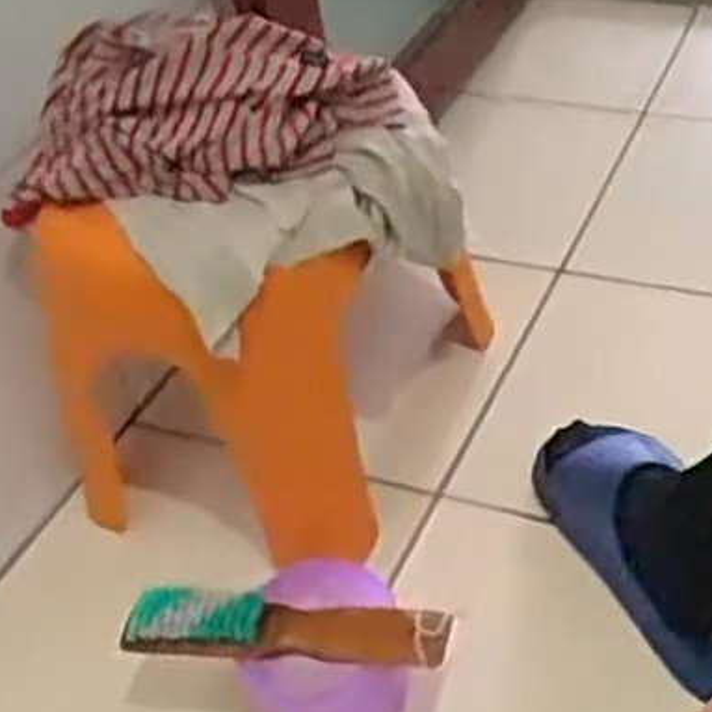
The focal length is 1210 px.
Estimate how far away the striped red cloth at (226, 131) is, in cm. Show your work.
Opposite edges: (29, 157), (403, 106)
Real span across the line of sight ~ 26.2 cm
Span in pixels = sqrt((403 - 29)**2 + (157 - 106)**2) = 377 px
Distance = focal length * real span / span in pixels = 1210 * 26.2 / 377 = 84.1 cm
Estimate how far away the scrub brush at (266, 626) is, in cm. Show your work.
Opposite edges: (126, 617), (450, 636)
Real span across the line of sight ~ 21.0 cm
Span in pixels = sqrt((450 - 126)**2 + (636 - 617)**2) = 325 px
Distance = focal length * real span / span in pixels = 1210 * 21.0 / 325 = 78.2 cm
